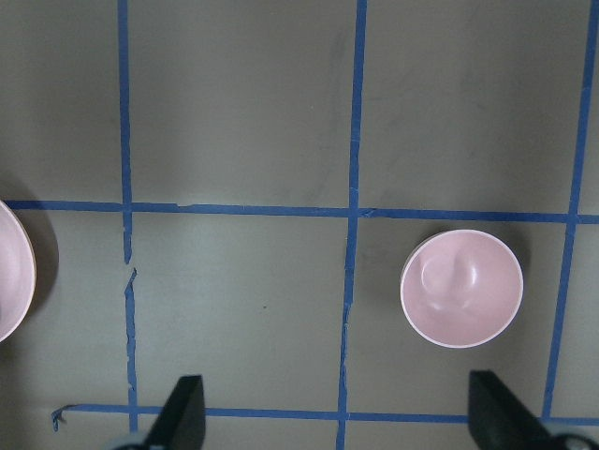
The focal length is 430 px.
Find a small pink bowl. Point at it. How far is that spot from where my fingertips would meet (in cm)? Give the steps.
Where the fingertips would meet: at (333, 383), depth ≈ 16.0 cm
Small pink bowl: at (460, 288), depth ≈ 47.5 cm
Ahead = object depth − fingertip depth = 47.5 − 16.0 = 31.5 cm
Right of the fingertips ≈ 16.3 cm
Down from the fingertips ≈ 1.0 cm
Straight-line distance = √(ahead² + right² + down²) = √(31.5² + 16.3² + 1.0²) = 35.5 cm
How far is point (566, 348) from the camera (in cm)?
48.8
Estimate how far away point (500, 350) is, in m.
0.49
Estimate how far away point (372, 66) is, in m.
0.44
